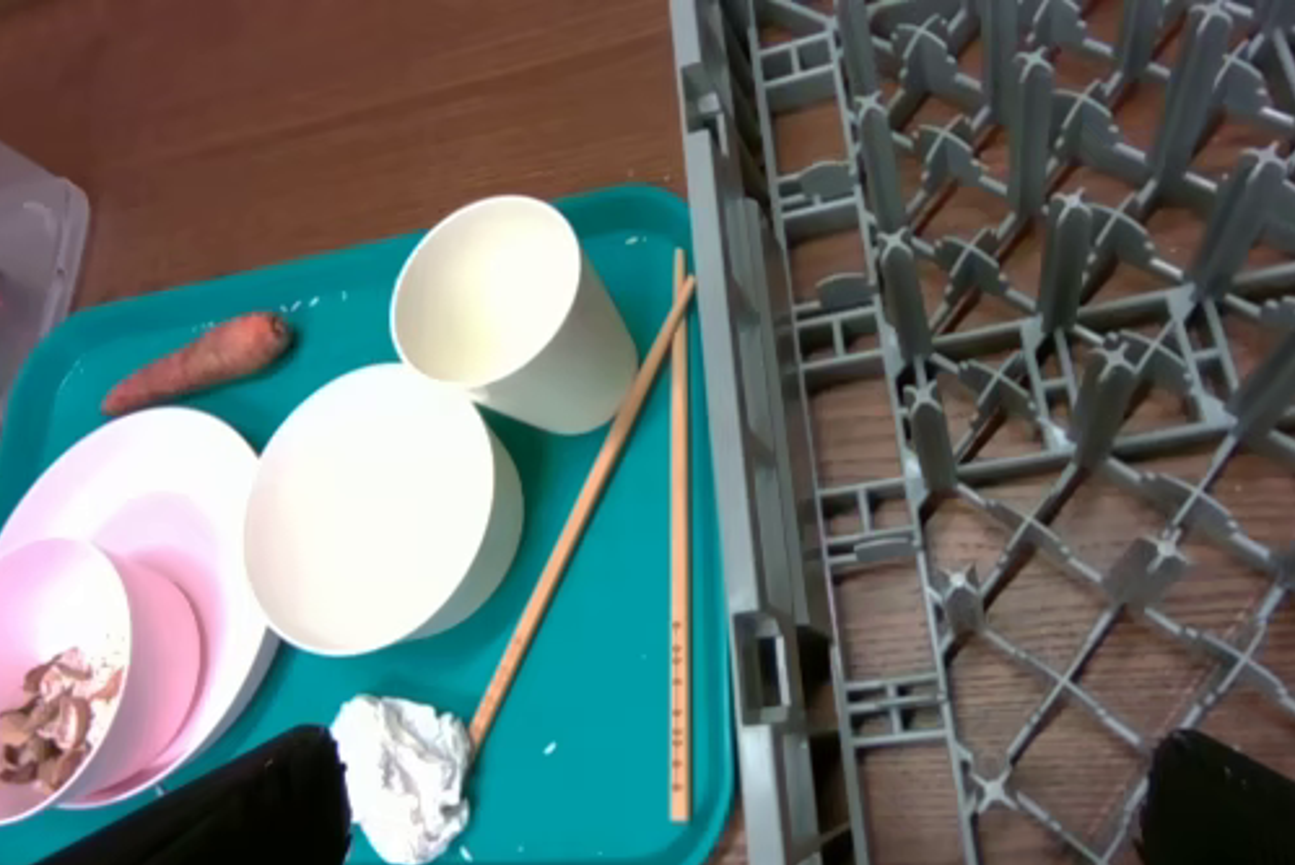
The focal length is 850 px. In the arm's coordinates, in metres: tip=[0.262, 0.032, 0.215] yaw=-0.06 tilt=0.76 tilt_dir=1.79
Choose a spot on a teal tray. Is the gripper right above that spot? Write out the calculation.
Teal tray: pixel (574, 842)
Going straight down, the gripper lands at: (899, 739)
Error right in the picture ~ -0.126 m
Error up in the picture ~ -0.040 m
Picture right, in the arm's axes = (cos(yaw), sin(yaw)) = (cos(-0.06), sin(-0.06)) = (0.998, -0.060)
Picture up, in the arm's axes = (-sin(yaw), cos(yaw)) = (0.060, 0.998)
Move = error right * picture right + error up * picture up = -0.126 * (0.998, -0.060) + (-0.040) * (0.060, 0.998) = (-0.128, -0.032) m
Target = tip + move = (0.262, 0.032) + (-0.128, -0.032) = (0.134, 0.000) m
Length of the move = sqrt((-0.128)**2 + (-0.032)**2) = 0.132 m
Lined up (within 0.02 m)? 0.132 >= 0.02, so no
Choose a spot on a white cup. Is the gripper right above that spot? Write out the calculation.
White cup: pixel (509, 328)
Going straight down, the gripper lands at: (899, 739)
Error right in the picture ~ -0.150 m
Error up in the picture ~ 0.159 m
Picture right, in the arm's axes = (cos(yaw), sin(yaw)) = (cos(-0.06), sin(-0.06)) = (0.998, -0.060)
Picture up, in the arm's axes = (-sin(yaw), cos(yaw)) = (0.060, 0.998)
Move = error right * picture right + error up * picture up = -0.150 * (0.998, -0.060) + 0.159 * (0.060, 0.998) = (-0.140, 0.168) m
Target = tip + move = (0.262, 0.032) + (-0.140, 0.168) = (0.122, 0.200) m
Length of the move = sqrt((-0.140)**2 + 0.168**2) = 0.219 m
Lined up (within 0.02 m)? 0.219 >= 0.02, so no
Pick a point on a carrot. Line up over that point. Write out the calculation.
Carrot: pixel (245, 341)
Going straight down, the gripper lands at: (899, 739)
Error right in the picture ~ -0.310 m
Error up in the picture ~ 0.182 m
Picture right, in the arm's axes = (cos(yaw), sin(yaw)) = (cos(-0.06), sin(-0.06)) = (0.998, -0.060)
Picture up, in the arm's axes = (-sin(yaw), cos(yaw)) = (0.060, 0.998)
Move = error right * picture right + error up * picture up = -0.310 * (0.998, -0.060) + 0.182 * (0.060, 0.998) = (-0.298, 0.200) m
Target = tip + move = (0.262, 0.032) + (-0.298, 0.200) = (-0.036, 0.232) m
Length of the move = sqrt((-0.298)**2 + 0.200**2) = 0.359 m
Lined up before moving (within 0.02 m)? 0.359 >= 0.02, so no
